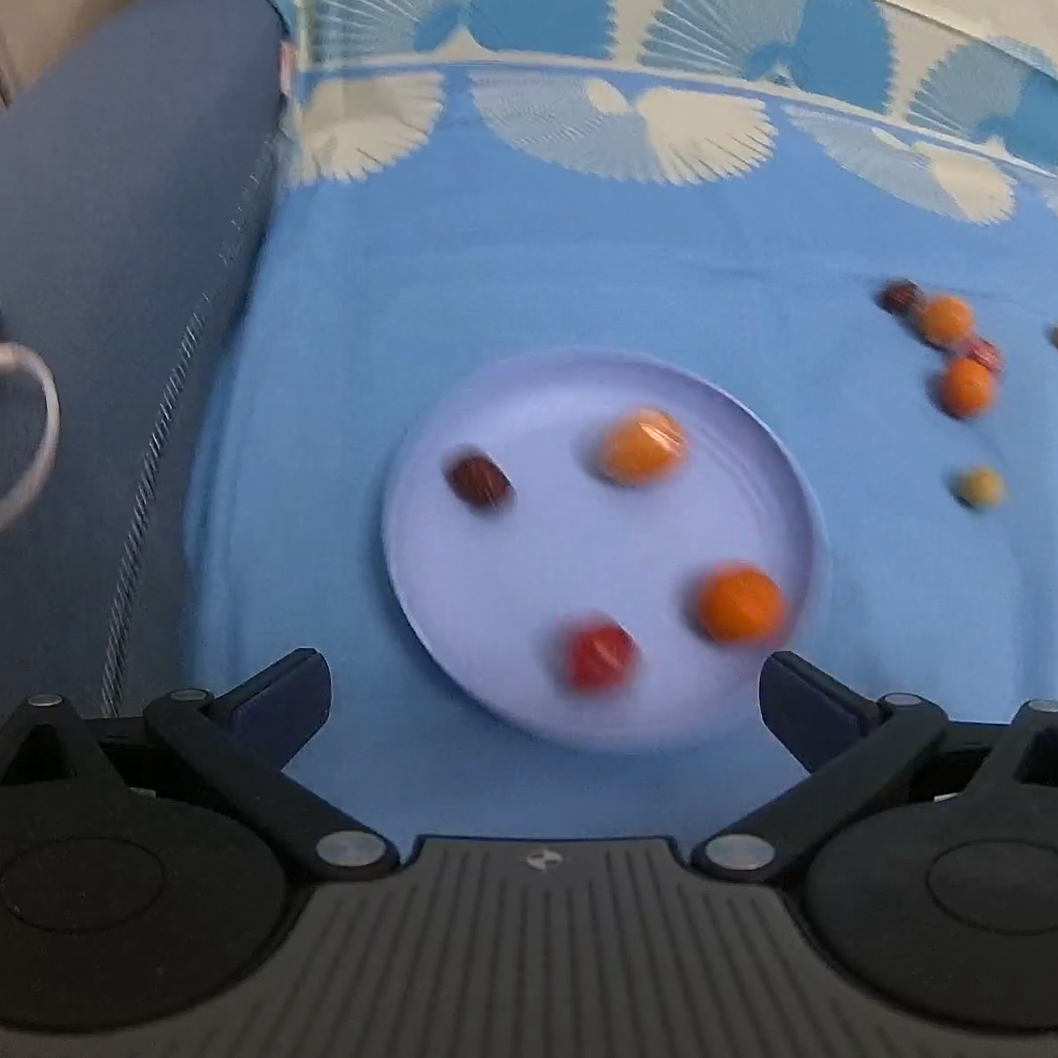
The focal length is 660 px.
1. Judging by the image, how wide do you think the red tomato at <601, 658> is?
2.8 centimetres.
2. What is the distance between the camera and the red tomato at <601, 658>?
25.6 centimetres.
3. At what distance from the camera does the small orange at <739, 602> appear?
26.9 centimetres.
